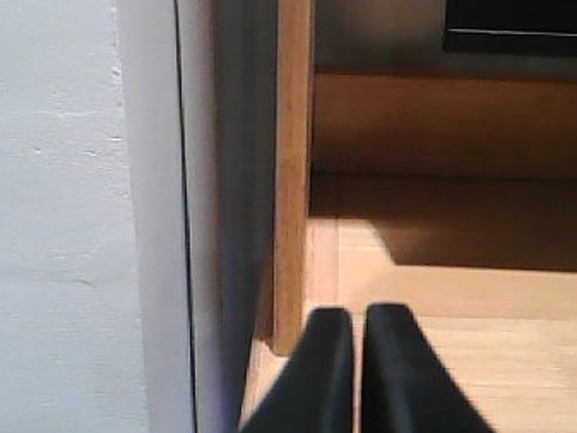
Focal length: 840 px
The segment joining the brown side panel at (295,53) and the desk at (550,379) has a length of 8in.
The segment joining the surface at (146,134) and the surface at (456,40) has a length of 6in.
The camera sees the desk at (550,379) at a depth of 17in.
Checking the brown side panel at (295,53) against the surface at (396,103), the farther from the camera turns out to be the surface at (396,103).
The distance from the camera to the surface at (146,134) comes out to 15in.
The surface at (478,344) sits 18in from the camera.
